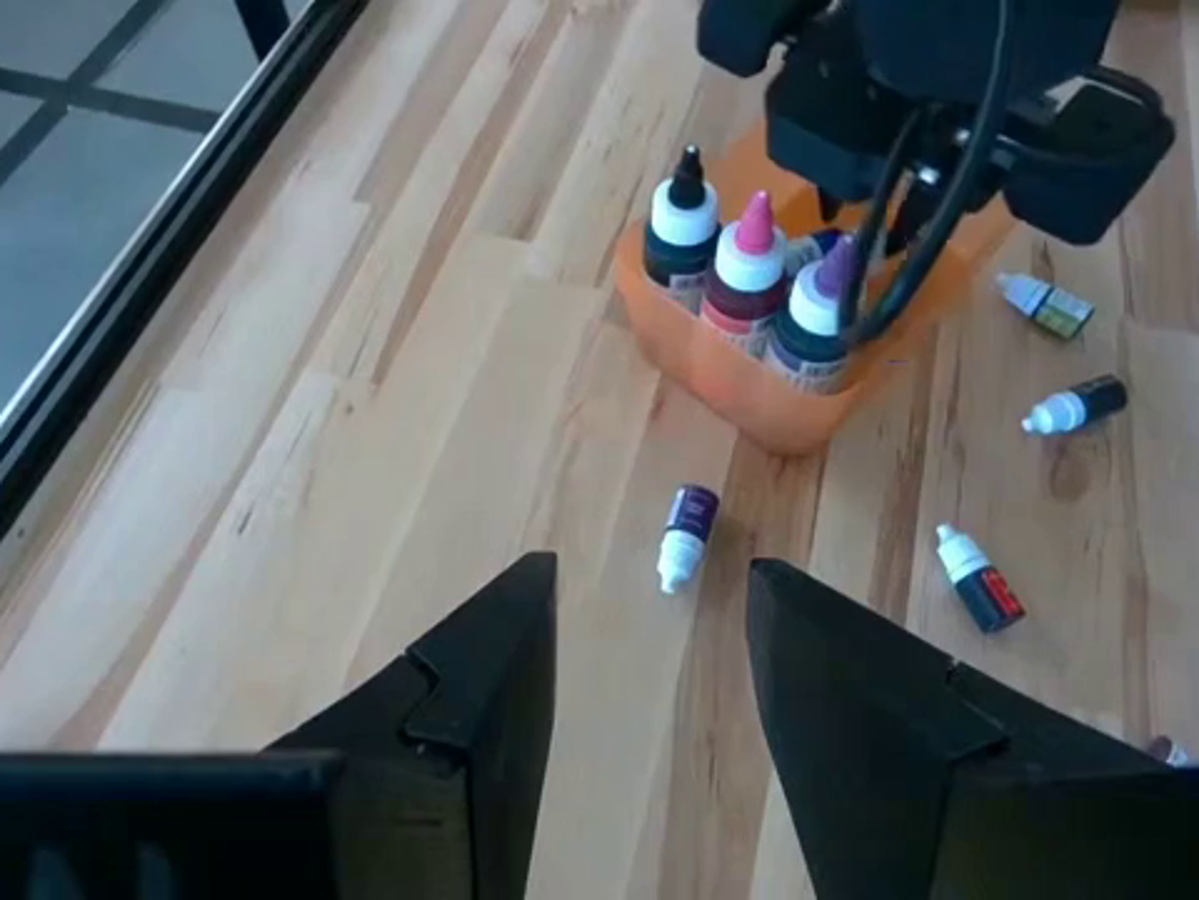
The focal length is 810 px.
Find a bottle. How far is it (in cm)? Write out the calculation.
Position in the image: (1090, 401)
Endpoints: (1023, 429), (1122, 387)
Size in the image = √((1122 − 1023)² + (429 − 387)²) = 108 px
True size ≈ 5.0 cm
Depth = focal length × true size / size in the image = 810 × 5.0 / 108 = 37.5 cm
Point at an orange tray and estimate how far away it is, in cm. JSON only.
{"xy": [783, 416], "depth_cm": 34.7}
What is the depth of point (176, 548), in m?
0.37
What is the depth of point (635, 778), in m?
0.32
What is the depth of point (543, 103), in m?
0.51
